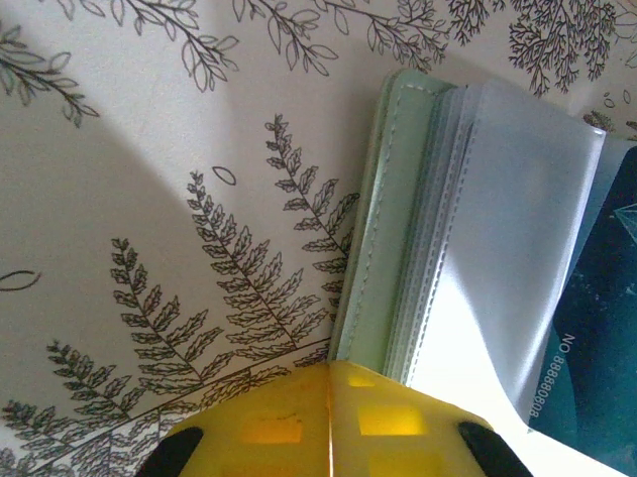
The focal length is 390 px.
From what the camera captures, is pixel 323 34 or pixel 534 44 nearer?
pixel 323 34

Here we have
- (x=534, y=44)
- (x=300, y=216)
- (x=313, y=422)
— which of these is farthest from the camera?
(x=534, y=44)

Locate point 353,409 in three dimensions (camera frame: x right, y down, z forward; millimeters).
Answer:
(6, 30, 69)

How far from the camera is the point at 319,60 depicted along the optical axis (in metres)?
0.081

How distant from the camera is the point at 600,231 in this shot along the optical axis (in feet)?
0.353

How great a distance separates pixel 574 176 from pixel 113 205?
112 millimetres

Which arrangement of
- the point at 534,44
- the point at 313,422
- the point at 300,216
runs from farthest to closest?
1. the point at 534,44
2. the point at 300,216
3. the point at 313,422

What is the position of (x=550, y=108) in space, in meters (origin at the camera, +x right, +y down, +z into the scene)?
(0.056, -0.031, 0.094)

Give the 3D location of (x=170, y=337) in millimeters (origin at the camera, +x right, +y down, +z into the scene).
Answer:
(-29, 20, 78)

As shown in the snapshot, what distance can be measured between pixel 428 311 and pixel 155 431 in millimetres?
64

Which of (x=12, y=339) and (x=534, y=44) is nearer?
(x=12, y=339)

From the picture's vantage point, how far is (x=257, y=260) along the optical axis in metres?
0.083

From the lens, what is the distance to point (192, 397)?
3.22 inches

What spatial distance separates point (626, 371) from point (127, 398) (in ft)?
0.399

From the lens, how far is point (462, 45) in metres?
0.097

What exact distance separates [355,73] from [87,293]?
69mm

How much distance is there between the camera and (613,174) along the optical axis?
10.7 centimetres

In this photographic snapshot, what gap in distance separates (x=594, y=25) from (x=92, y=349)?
0.159 metres

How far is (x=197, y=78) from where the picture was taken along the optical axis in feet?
0.235

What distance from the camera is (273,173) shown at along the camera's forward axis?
81 mm

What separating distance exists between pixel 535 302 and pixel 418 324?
1.67 inches

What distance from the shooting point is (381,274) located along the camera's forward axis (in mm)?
91
